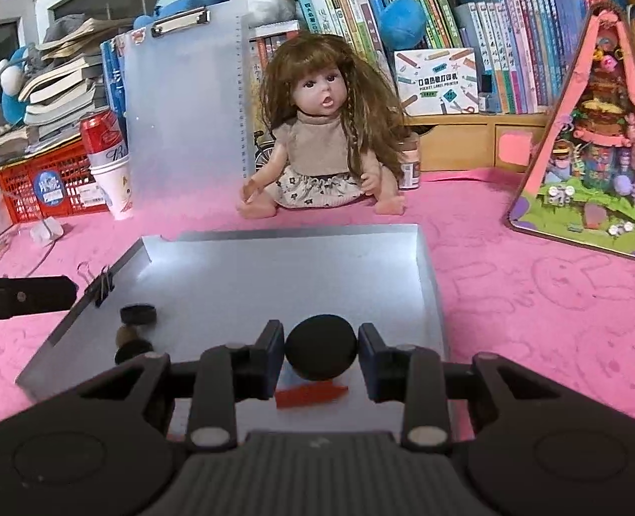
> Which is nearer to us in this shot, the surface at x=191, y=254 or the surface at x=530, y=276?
The surface at x=530, y=276
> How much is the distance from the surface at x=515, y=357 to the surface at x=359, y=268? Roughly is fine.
16 centimetres
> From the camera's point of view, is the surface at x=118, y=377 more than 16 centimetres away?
Nope
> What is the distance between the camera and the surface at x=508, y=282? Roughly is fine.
30 centimetres
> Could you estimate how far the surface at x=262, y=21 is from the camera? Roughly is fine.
47 centimetres
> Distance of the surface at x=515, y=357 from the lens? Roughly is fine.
23 centimetres
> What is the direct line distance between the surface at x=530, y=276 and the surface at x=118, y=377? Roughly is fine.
33 centimetres
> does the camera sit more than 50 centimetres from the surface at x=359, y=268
Nope
